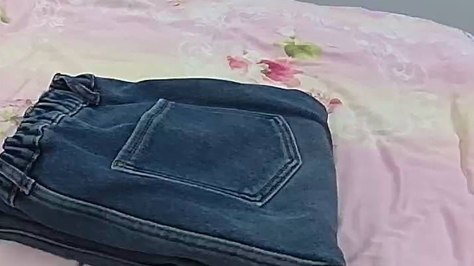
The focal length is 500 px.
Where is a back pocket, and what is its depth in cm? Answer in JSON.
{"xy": [234, 152], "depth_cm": 43.8}
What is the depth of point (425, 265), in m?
0.384
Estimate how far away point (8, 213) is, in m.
0.433
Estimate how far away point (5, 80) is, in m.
0.683
